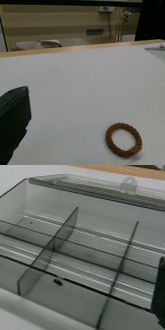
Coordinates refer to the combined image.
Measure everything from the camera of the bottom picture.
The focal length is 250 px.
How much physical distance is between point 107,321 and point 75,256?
2.89 inches

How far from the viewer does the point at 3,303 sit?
18.0cm

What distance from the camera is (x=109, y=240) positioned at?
260 mm

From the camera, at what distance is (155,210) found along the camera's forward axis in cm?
24.2

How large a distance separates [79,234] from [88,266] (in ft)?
0.17

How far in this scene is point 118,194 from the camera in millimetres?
331

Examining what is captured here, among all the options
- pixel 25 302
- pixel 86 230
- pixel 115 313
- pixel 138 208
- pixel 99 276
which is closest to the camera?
pixel 115 313

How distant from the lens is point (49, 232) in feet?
0.86

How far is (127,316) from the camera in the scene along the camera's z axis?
0.15 m

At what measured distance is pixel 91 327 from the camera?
0.18m

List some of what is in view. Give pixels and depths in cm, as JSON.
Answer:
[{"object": "box", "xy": [75, 256], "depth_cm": 22.2}]

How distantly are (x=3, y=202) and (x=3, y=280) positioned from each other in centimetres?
8.4

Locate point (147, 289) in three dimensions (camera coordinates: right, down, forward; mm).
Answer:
(49, 34, 212)

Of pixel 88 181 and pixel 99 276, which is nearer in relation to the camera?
pixel 99 276

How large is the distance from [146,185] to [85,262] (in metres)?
0.20

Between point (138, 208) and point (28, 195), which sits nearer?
point (138, 208)

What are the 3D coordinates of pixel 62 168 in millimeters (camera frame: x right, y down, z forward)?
(-33, -127, 403)

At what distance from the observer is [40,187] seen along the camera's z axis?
0.26 metres
